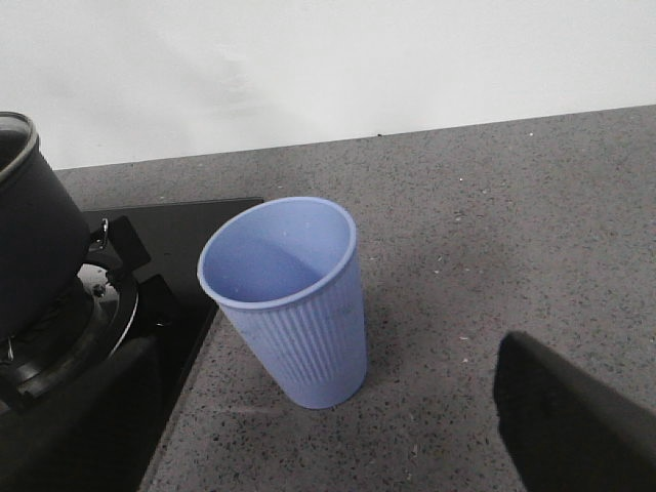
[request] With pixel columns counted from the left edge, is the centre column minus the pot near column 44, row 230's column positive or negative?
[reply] positive
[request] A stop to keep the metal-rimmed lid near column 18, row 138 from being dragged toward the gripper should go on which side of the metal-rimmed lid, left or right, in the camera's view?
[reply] right
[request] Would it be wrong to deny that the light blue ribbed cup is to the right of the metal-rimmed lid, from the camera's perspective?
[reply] yes
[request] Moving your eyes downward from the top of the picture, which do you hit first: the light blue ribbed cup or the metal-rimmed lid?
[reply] the metal-rimmed lid
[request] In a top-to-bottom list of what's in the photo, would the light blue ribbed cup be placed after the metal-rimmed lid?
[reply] yes
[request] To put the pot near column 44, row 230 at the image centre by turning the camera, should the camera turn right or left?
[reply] left
